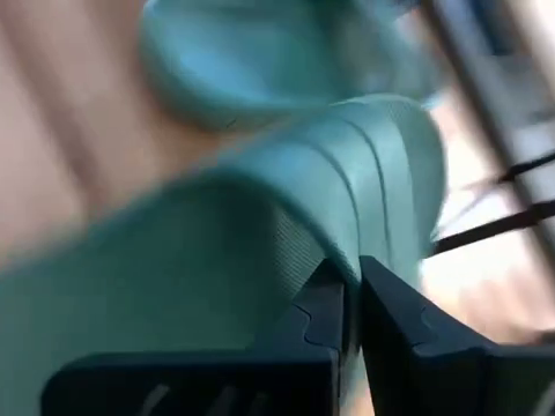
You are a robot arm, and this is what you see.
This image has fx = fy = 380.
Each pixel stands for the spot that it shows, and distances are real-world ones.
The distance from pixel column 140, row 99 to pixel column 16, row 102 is 2.3 in.
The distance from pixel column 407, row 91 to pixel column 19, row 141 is 11.2 in.
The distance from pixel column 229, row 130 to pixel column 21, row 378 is 6.4 in.
